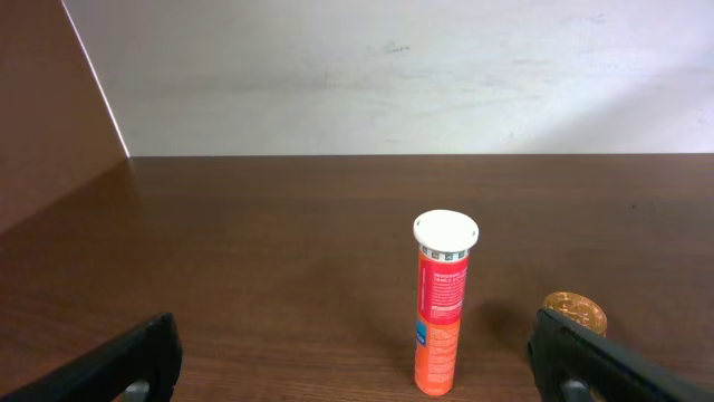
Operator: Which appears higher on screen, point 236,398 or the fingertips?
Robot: the fingertips
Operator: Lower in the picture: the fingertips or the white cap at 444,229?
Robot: the fingertips
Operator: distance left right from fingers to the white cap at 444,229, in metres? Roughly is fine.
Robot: 0.05 m to the right
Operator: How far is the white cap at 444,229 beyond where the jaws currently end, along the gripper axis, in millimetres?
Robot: 92 mm
